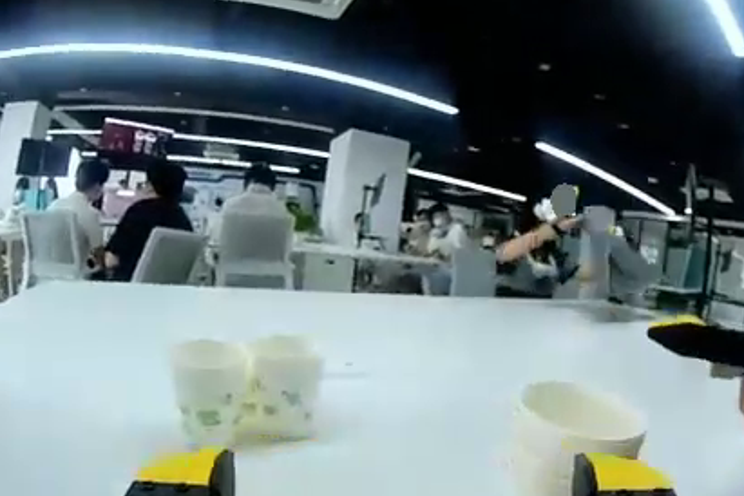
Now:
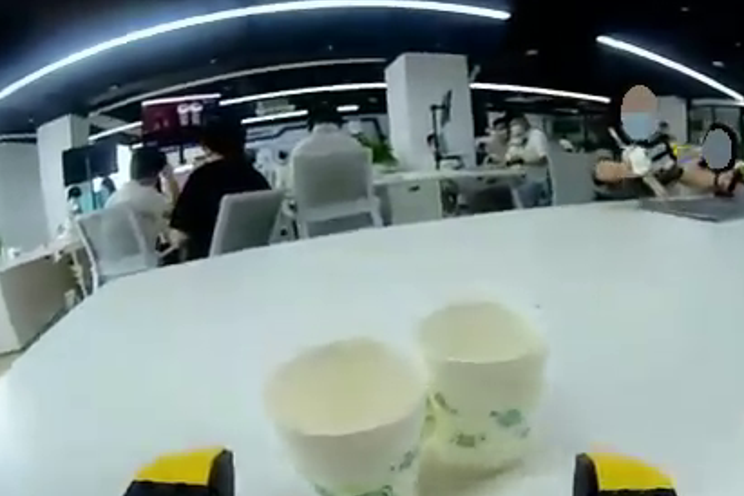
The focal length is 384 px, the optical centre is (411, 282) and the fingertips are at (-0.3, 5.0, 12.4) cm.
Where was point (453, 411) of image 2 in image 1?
[262, 389]
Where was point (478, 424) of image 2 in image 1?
[274, 398]
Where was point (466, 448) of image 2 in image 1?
[266, 414]
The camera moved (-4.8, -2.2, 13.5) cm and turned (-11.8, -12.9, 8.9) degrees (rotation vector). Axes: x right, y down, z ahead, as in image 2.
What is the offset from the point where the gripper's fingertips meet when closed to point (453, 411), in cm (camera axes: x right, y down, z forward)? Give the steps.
Match in image 1: (262, 389)
Lens distortion: too large to triangulate
Depth by eye: about 19.3 cm
Right of the camera: about 2.2 cm
Down from the camera: about 6.8 cm
From the fingertips = (right, down, depth) - fingertips = (2.2, 6.8, 19.3) - (-0.3, 5.0, 12.4) = (2.5, 1.8, 6.9) cm
Between the fingers? no
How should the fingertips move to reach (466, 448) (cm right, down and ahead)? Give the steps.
Match in image 1: (266, 414)
Lens distortion: too large to triangulate
Depth by eye: about 20.0 cm
Right of the camera: about 3.1 cm
Down from the camera: about 9.3 cm
From the fingertips = (right, down, depth) - fingertips = (3.1, 9.3, 20.0) - (-0.3, 5.0, 12.4) = (3.4, 4.3, 7.6) cm
Between the fingers? no
